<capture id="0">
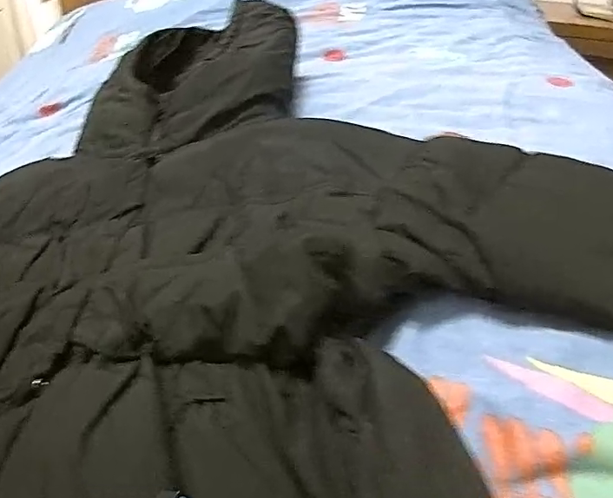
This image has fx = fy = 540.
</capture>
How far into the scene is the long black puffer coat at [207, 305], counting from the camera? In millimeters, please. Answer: 295 millimeters
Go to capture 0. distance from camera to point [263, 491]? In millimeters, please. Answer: 216 millimeters
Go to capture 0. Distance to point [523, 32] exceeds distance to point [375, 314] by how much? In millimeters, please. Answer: 645 millimeters
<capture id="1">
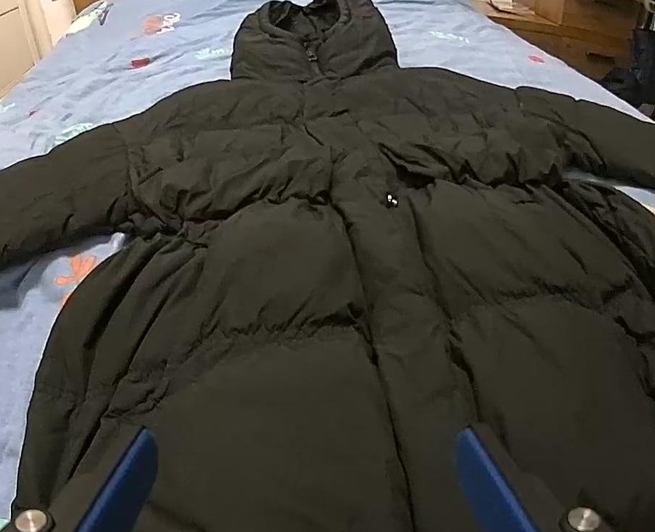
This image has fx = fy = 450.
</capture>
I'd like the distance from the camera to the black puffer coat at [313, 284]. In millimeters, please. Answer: 282 millimeters
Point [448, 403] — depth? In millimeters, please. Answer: 225 millimeters
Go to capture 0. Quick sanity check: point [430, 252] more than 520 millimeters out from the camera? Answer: No
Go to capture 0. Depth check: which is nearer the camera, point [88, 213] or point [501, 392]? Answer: Point [501, 392]
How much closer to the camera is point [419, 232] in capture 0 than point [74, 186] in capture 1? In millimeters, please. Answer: 63 millimeters
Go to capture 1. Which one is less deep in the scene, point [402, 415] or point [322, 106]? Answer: Point [402, 415]
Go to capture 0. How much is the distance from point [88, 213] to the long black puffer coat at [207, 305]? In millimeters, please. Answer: 249 millimeters
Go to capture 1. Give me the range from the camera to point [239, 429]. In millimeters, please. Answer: 217 millimeters
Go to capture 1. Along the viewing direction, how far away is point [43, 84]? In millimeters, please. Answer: 865 millimeters
